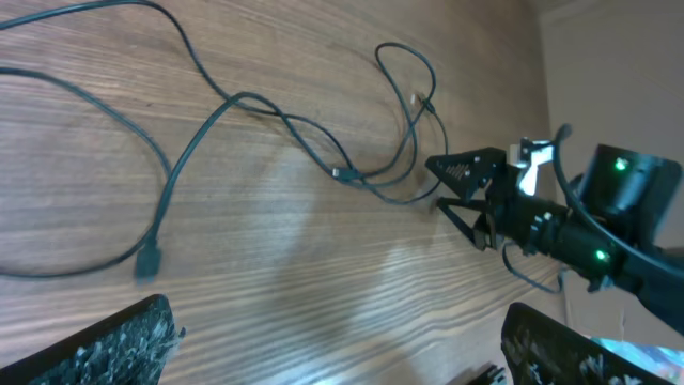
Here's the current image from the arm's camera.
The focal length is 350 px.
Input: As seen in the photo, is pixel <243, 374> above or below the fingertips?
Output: below
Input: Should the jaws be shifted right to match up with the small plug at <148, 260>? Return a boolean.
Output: false
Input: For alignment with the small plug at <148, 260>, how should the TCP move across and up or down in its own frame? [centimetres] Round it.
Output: 14 cm to the left and 8 cm down
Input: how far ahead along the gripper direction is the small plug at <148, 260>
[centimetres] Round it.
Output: 13 cm
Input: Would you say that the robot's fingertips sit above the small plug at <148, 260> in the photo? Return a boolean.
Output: false
